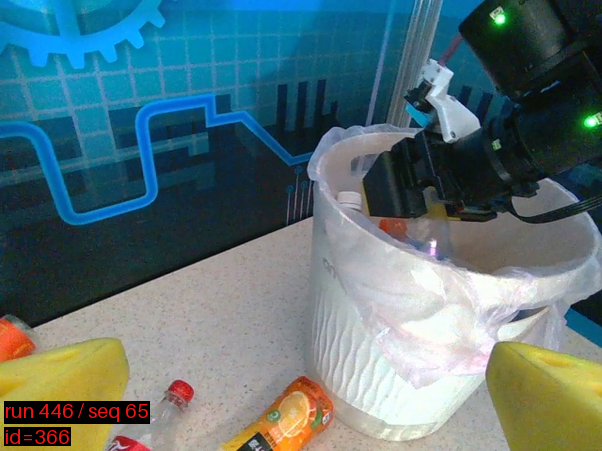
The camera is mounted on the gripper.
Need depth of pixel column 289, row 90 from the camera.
~61.4 centimetres

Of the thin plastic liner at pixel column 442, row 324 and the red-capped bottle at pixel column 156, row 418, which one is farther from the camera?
the red-capped bottle

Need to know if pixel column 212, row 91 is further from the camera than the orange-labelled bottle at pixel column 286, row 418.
yep

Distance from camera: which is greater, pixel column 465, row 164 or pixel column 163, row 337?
pixel column 163, row 337

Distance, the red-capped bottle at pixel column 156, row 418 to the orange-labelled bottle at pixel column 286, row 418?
~14.1 centimetres

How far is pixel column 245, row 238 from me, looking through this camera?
~72.5 centimetres

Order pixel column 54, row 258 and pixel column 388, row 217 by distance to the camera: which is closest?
pixel column 388, row 217

